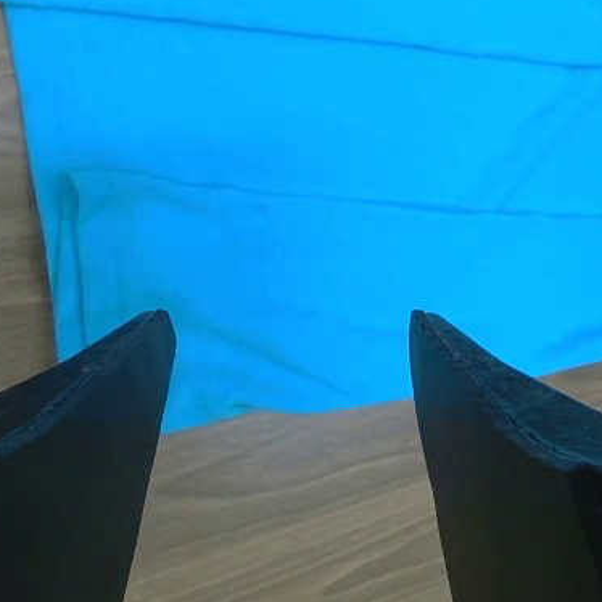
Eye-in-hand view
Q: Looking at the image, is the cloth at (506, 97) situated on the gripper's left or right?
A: right
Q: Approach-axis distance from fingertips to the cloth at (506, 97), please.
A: about 165 millimeters
